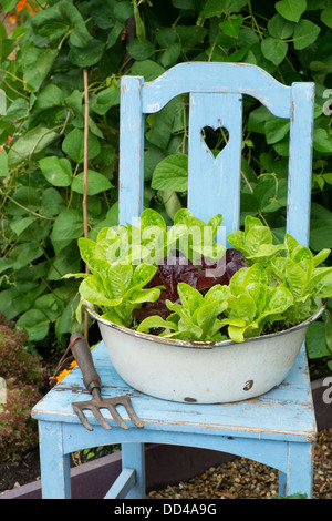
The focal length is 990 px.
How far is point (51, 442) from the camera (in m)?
1.44
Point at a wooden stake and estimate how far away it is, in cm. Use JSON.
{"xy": [84, 186], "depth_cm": 191.5}
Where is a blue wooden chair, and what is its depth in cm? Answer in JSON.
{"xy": [208, 196], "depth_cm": 165.4}
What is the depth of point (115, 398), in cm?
142.7
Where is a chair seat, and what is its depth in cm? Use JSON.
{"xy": [194, 417], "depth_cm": 138.4}
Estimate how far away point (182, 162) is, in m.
1.72
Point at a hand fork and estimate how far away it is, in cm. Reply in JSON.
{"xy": [95, 390], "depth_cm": 144.4}
